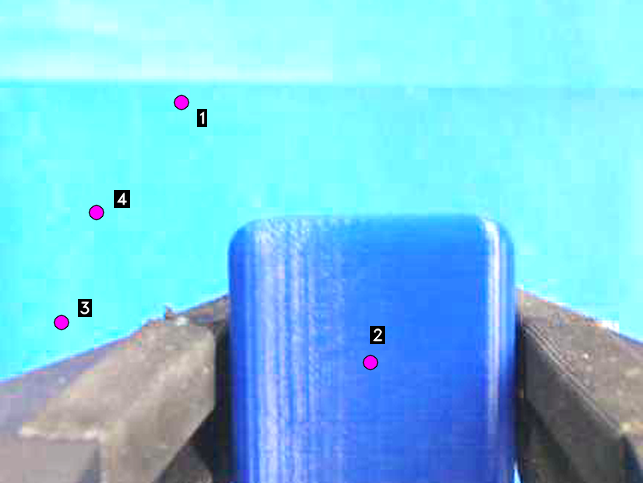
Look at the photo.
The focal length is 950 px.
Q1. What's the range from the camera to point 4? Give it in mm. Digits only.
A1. 355

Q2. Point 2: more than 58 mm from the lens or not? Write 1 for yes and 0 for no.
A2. 1

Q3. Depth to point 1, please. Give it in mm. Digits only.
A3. 357

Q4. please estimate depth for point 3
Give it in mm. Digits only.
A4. 354

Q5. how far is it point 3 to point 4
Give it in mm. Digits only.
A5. 43

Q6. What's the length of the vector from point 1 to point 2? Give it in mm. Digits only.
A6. 248

